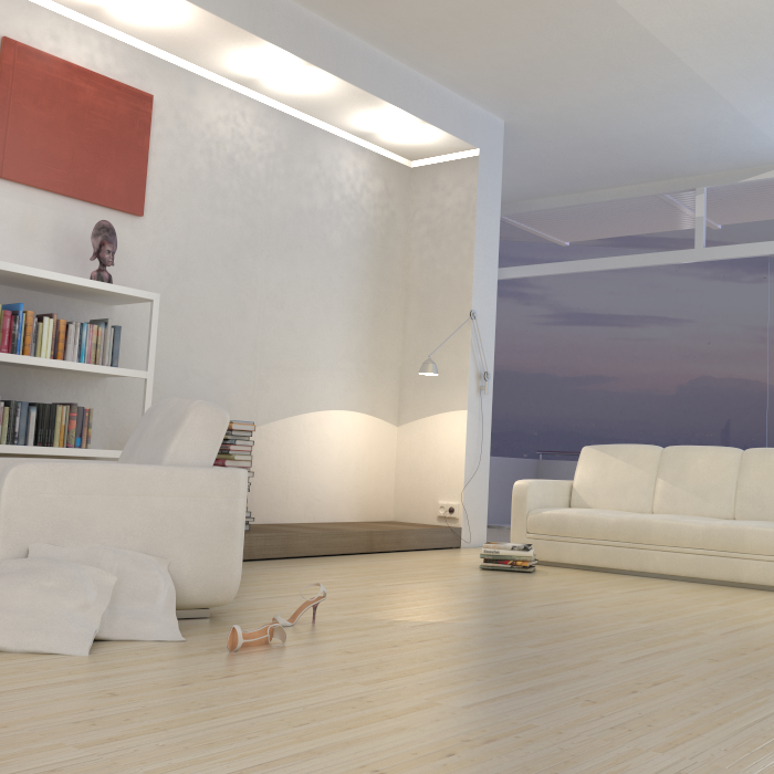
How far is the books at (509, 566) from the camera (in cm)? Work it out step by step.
Edges: (480, 565), (534, 569)
Physical size ≈ 34.3 cm
Size in pixels = √((534 − 480)² + (569 − 565)²) = 54 px
Focal length ≈ 980 px
Distance from the camera = focal length × physical size / size in pixels = 980 × 34.3 / 54 = 622.5 cm
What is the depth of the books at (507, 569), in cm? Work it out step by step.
Edges: (480, 566), (535, 570)
Physical size ≈ 34.6 cm
Size in pixels = √((535 − 480)² + (570 − 566)²) = 55 px
Distance from the camera = focal length × physical size / size in pixels = 980 × 34.6 / 55 = 616.5 cm
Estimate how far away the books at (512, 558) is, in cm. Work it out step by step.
Edges: (481, 557), (536, 558)
Physical size ≈ 35.3 cm
Size in pixels = √((536 − 481)² + (558 − 557)²) = 55 px
Distance from the camera = focal length × physical size / size in pixels = 980 × 35.3 / 55 = 629.0 cm
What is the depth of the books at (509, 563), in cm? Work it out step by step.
Edges: (482, 563), (536, 564)
Physical size ≈ 34.3 cm
Size in pixels = √((536 − 482)² + (564 − 563)²) = 54 px
Distance from the camera = focal length × physical size / size in pixels = 980 × 34.3 / 54 = 622.5 cm
